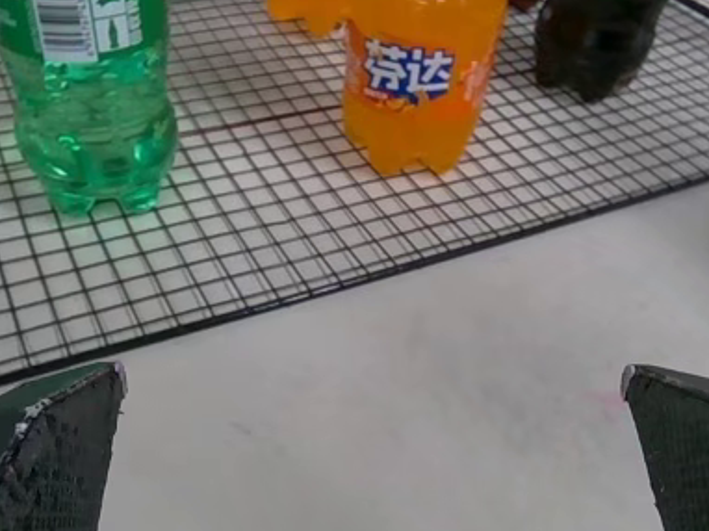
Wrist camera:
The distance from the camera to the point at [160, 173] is 11.3 inches.
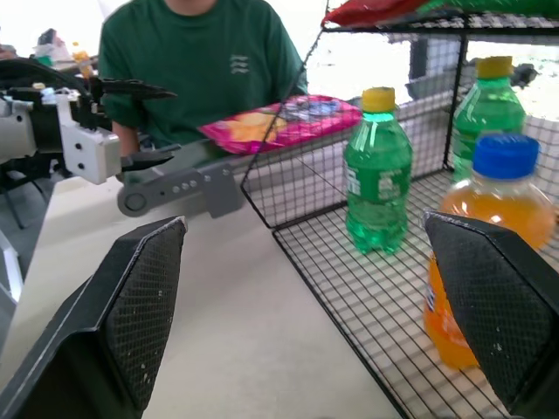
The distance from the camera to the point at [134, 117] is 31.4 inches.
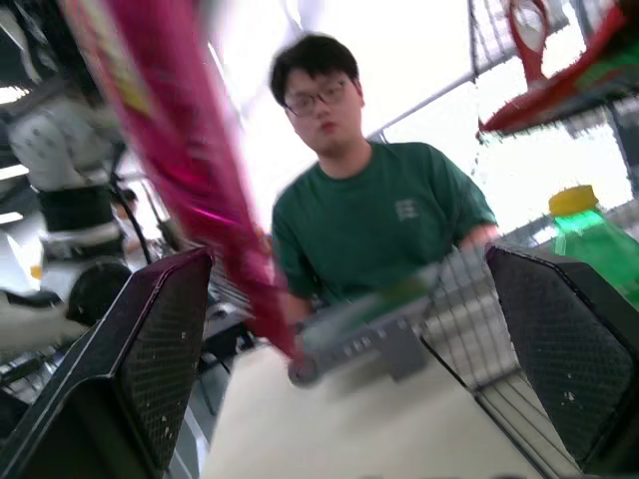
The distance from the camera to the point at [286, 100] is 33.4 inches.
